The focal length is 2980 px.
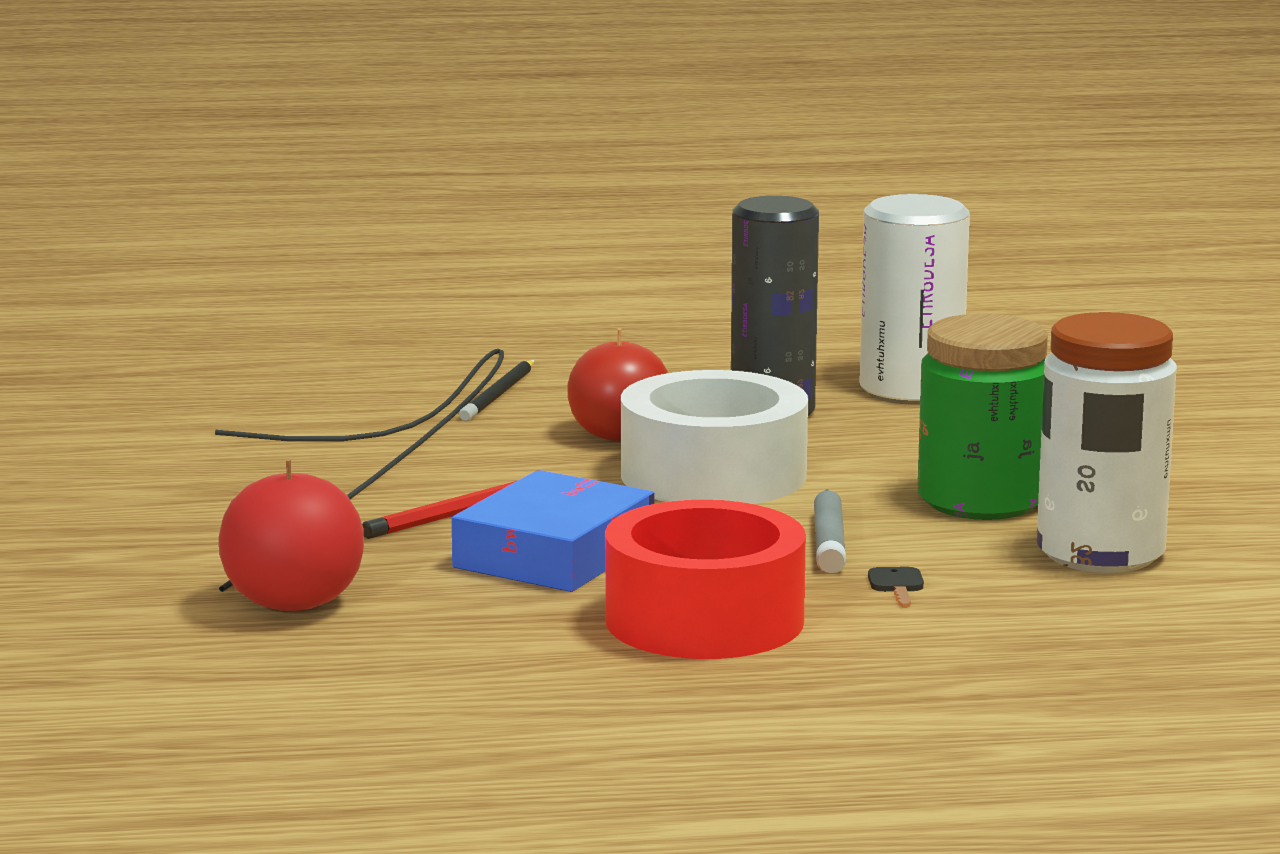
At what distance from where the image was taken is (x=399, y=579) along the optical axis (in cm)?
158.8

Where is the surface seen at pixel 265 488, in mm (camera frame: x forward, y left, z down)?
(1524, 192, 31)

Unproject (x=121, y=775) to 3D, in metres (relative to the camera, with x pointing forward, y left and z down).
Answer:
(1.353, 0.236, 0.158)

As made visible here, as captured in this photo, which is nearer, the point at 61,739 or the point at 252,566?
the point at 61,739

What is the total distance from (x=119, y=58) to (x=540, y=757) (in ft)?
5.636

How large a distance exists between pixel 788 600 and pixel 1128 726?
188 millimetres

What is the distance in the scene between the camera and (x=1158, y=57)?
2948 mm

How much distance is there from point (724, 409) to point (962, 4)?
1550 mm

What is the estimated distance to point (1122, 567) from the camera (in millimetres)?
1592

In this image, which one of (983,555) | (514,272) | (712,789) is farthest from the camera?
(514,272)

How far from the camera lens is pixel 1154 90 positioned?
2.797 m

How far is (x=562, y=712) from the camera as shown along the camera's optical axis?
4.661ft

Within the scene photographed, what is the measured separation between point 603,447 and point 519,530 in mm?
230

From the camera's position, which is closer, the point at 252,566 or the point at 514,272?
the point at 252,566

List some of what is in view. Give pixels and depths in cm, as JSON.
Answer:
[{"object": "jar", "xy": [981, 416], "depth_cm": 165.1}, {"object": "can", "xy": [775, 289], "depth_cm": 180.9}]

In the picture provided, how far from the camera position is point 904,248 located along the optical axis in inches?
72.59

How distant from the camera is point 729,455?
5.537ft

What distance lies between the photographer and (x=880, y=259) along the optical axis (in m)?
1.855
